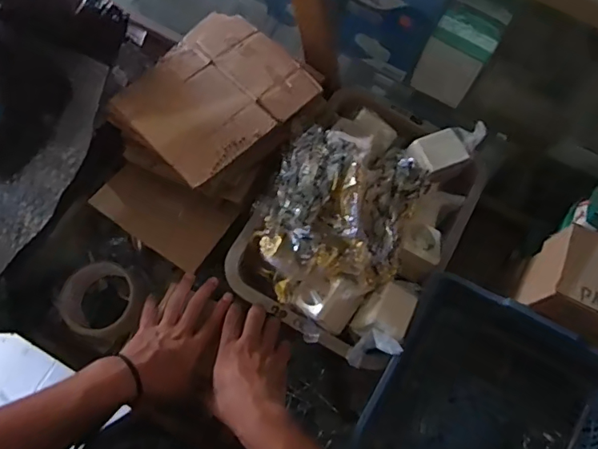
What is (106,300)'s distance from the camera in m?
0.622

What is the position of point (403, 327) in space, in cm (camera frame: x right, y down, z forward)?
(11.0, 10.9, 51.8)

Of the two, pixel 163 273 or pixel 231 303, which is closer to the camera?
pixel 231 303

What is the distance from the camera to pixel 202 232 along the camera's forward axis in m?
0.612

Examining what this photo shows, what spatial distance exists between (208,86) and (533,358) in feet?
1.577

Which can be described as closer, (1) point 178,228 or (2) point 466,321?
(2) point 466,321

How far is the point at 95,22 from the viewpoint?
54.3 centimetres

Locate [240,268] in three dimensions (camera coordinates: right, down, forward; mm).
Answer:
(-71, 54, 588)

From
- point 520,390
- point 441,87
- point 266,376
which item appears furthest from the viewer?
point 441,87

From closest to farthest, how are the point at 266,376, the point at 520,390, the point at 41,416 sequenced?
the point at 41,416 → the point at 266,376 → the point at 520,390

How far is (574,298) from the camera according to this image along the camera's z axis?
46.3 centimetres

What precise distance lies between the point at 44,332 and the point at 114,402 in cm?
20.9

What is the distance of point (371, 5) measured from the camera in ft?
1.802

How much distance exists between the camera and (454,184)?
670 mm

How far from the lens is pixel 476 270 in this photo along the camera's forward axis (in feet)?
2.266

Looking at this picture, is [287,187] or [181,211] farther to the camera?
[181,211]

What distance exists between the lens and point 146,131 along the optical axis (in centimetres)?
55.6

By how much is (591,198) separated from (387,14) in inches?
12.04

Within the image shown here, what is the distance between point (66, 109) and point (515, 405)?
0.615 meters

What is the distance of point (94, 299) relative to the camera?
0.615 m

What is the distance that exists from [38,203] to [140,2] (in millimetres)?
454

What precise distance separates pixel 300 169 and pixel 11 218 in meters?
0.330

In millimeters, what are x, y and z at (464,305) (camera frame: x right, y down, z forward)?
(188, 92, 556)
